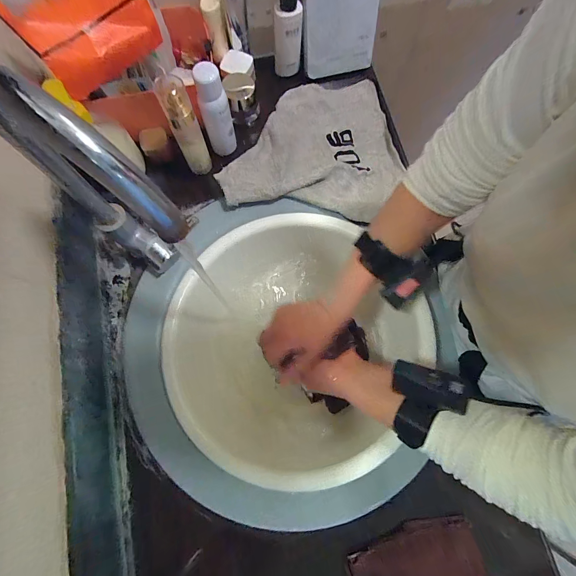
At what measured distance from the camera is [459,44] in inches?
25.55

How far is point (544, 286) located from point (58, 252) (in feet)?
1.718

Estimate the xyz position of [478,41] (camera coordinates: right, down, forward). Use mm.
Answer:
(413, -535, 649)

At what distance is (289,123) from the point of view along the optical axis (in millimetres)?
526

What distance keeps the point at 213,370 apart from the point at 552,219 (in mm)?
436

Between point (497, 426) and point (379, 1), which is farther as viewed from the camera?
point (379, 1)

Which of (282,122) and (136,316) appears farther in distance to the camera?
(282,122)

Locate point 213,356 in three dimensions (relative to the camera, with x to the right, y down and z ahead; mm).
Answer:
(-120, 110, 479)

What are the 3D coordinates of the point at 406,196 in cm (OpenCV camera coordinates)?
(14.7, -11.3, 37.2)

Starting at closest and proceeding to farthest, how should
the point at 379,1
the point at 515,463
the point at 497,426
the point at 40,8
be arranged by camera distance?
the point at 515,463
the point at 497,426
the point at 40,8
the point at 379,1

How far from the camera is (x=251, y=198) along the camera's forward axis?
1.572ft

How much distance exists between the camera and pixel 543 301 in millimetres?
225

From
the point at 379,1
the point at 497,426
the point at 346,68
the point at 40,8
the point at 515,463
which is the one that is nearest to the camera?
the point at 515,463

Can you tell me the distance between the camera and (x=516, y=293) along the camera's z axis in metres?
0.249

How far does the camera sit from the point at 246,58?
545 mm

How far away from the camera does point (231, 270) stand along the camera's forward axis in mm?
538

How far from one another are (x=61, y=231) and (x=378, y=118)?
1.805 feet

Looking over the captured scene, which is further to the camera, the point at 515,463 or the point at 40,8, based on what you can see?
the point at 40,8

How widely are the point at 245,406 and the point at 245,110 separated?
516 mm

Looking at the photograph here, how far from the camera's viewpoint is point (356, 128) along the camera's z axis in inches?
21.60

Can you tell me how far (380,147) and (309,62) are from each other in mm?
205

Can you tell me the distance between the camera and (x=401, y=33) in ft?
1.992

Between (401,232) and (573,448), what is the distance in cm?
25.6
